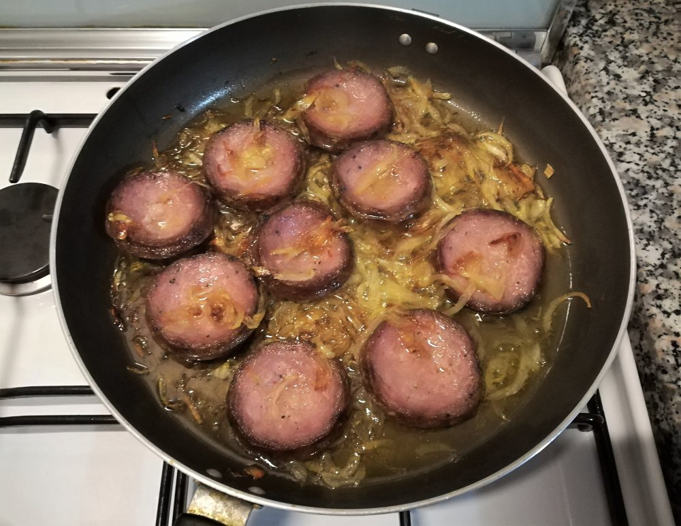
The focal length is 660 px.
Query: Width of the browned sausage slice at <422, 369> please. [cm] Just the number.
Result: 5.8
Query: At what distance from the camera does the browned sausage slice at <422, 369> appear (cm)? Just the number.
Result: 30.0
